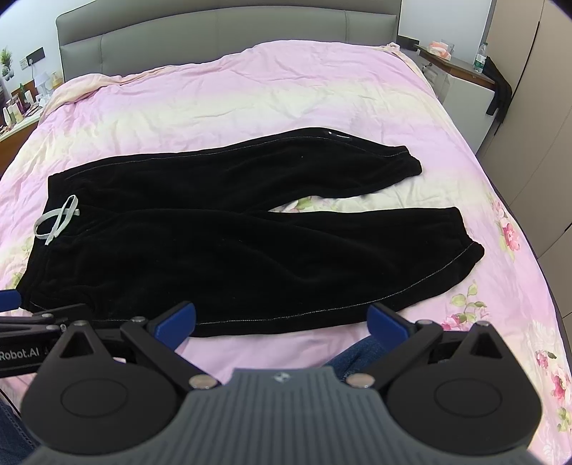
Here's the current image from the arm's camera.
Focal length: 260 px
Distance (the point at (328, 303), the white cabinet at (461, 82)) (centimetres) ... 149.5
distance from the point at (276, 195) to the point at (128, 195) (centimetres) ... 31.6
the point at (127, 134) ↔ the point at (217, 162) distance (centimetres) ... 33.8
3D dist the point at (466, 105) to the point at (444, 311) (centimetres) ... 147.3
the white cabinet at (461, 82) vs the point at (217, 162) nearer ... point at (217, 162)
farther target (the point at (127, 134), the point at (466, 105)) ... point at (466, 105)
